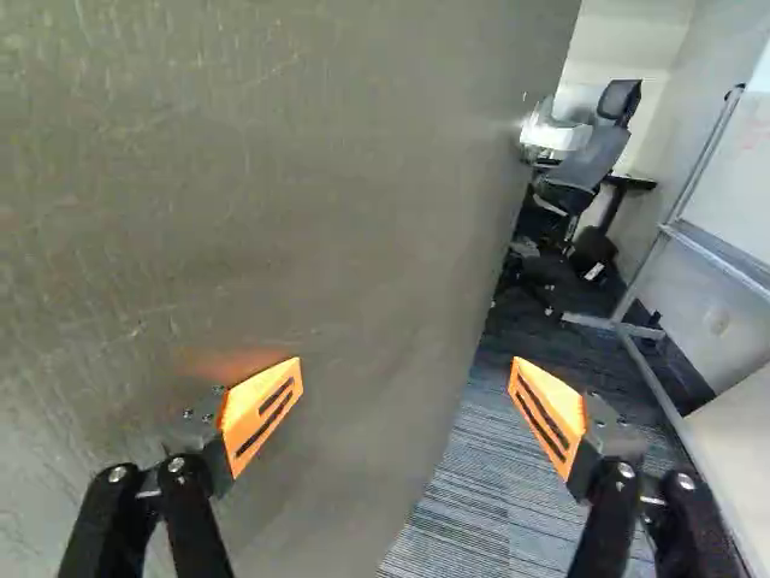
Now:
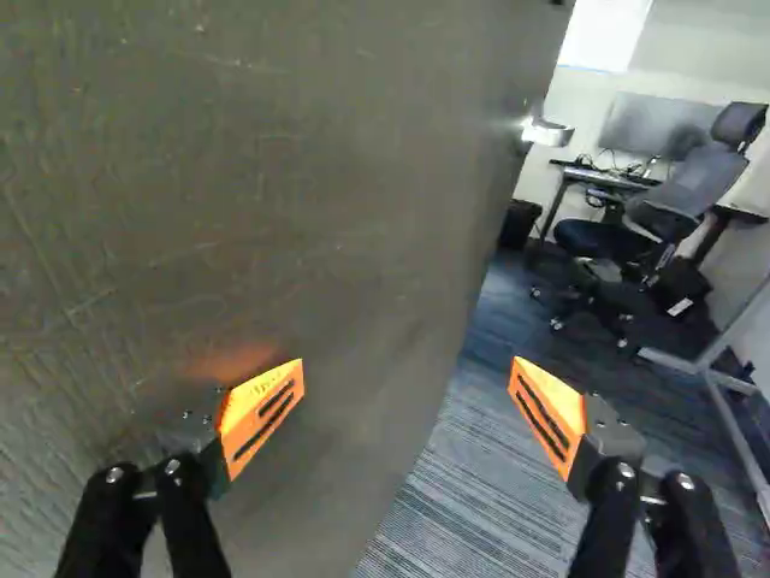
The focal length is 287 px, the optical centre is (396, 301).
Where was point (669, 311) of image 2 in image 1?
[586, 276]
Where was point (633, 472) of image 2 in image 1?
on the gripper
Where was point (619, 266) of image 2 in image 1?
[534, 242]
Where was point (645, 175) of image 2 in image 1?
[550, 156]
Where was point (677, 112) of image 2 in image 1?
[569, 94]
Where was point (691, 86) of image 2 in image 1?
[579, 70]
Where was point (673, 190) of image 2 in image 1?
[572, 167]
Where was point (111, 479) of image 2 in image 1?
on the gripper
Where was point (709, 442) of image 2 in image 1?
[629, 387]
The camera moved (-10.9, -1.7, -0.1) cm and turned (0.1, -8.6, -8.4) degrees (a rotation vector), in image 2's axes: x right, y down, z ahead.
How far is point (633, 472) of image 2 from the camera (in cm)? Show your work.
Same point in image 1: it moves with the camera, so can't triangulate
Depth by eye ≈ 10.4 cm
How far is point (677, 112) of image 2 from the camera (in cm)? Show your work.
Same point in image 1: (569, 94)
Lens distortion: too large to triangulate
Depth by eye ≈ 186.4 cm
